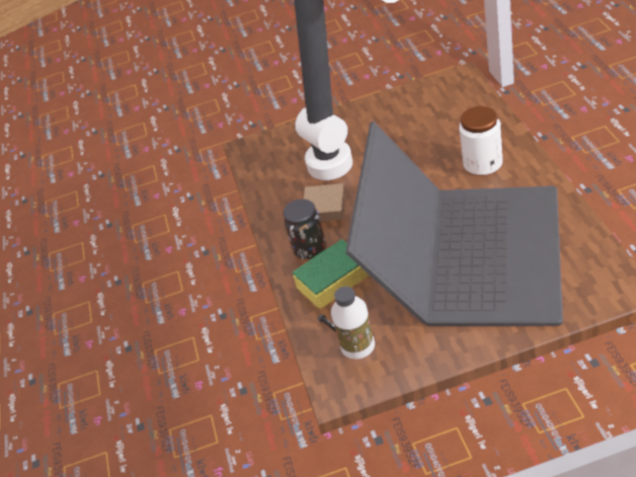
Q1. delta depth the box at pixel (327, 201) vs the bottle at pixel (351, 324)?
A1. 0.30 metres.

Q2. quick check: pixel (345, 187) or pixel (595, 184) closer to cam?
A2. Pixel (345, 187).

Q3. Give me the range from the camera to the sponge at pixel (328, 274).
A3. 1.45 metres.

